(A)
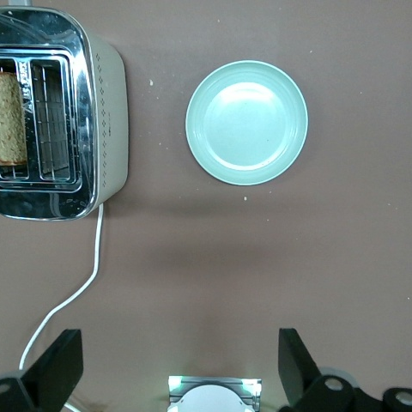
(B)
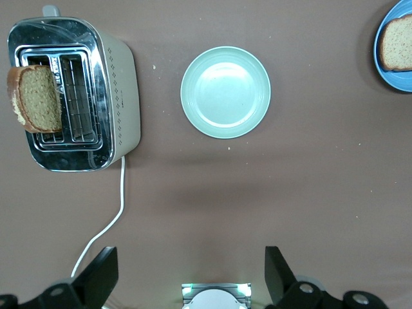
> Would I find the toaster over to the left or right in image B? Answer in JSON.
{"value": "left"}
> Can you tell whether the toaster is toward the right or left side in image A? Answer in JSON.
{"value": "left"}
